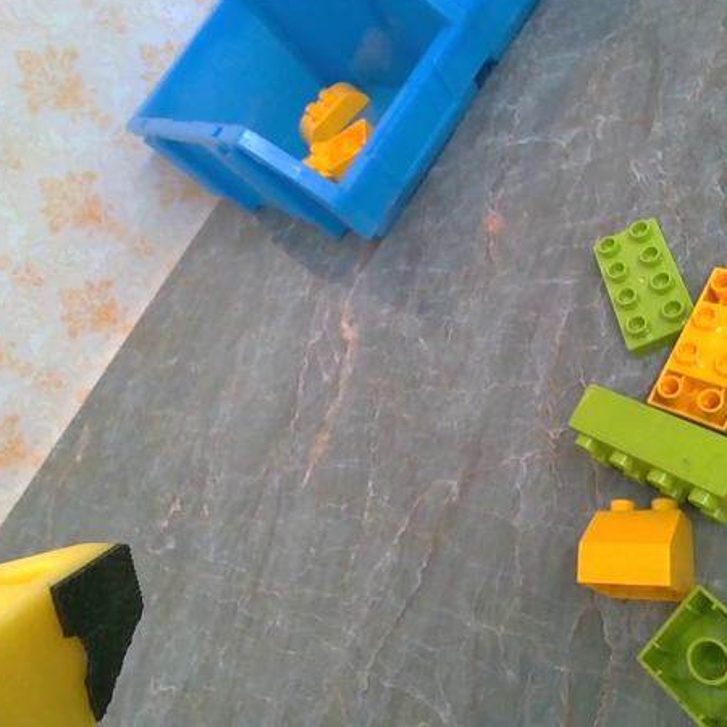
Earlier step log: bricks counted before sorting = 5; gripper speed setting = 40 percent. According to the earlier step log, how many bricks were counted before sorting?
The log states that 5 bricks were counted before sorting.
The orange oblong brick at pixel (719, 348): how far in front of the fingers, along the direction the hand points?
148 mm.
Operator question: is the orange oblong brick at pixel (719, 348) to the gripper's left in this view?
No.
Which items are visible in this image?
The image shows a blue bin, several green and orange toy bricks, part of a yellow gripper with a black pad, a grey stone-patterned surface and a pale floral-patterned surface.
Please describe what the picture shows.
A blue bin holding two orange toy pieces sits on a grey stone-patterned surface, with green and orange toy bricks lying at the right and a yellow gripper finger visible at the lower left.
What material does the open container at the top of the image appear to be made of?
The container appears to be made of plastic.
